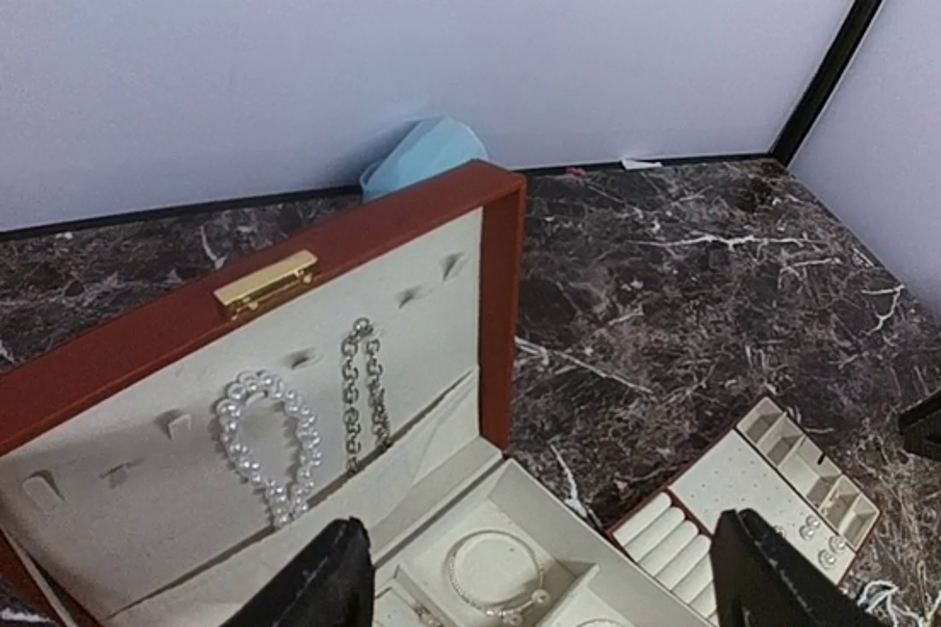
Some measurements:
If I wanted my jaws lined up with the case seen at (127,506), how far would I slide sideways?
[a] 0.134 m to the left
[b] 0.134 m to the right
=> a
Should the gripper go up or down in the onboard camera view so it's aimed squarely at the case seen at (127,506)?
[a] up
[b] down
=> b
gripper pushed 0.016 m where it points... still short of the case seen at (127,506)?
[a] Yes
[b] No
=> a
